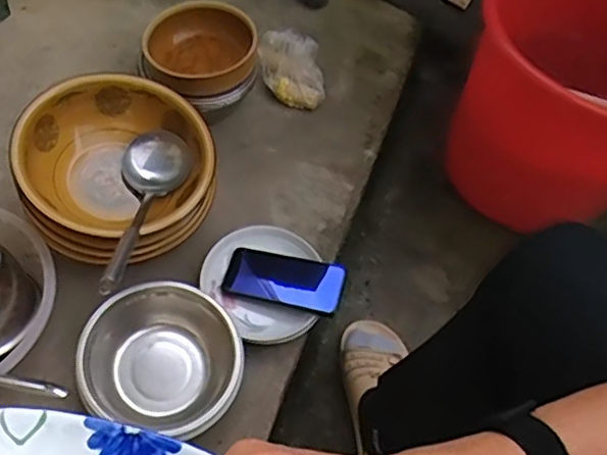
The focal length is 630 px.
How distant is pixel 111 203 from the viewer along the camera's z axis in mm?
850

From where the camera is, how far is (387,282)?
1.03 m

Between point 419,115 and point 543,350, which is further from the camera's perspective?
point 419,115

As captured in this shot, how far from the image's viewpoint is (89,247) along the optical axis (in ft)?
2.55

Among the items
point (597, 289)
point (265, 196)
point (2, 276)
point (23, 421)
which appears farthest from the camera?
point (265, 196)

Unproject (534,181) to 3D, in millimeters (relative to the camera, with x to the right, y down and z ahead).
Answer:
(436, -88, 1226)

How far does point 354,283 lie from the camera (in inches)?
40.30

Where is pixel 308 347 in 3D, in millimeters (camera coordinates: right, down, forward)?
(7, 183, 962)

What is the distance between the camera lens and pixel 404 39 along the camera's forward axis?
3.946ft

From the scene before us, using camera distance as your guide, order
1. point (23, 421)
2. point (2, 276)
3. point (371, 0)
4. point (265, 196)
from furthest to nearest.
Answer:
point (371, 0)
point (265, 196)
point (2, 276)
point (23, 421)

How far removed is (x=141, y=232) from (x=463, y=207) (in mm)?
603

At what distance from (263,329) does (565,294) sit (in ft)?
1.49

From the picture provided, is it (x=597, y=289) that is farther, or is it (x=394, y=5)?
(x=394, y=5)

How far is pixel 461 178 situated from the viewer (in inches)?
53.18

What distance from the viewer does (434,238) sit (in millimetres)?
1090

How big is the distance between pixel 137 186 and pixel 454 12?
77.5 cm

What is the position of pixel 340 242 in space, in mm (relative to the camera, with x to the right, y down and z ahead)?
(56, 23, 966)

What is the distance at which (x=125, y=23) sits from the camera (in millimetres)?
1131

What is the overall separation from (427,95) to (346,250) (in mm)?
447

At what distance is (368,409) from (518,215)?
68.5 centimetres

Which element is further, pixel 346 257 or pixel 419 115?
pixel 419 115

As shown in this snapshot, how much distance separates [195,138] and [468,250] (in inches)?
19.82

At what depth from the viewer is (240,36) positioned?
3.264ft
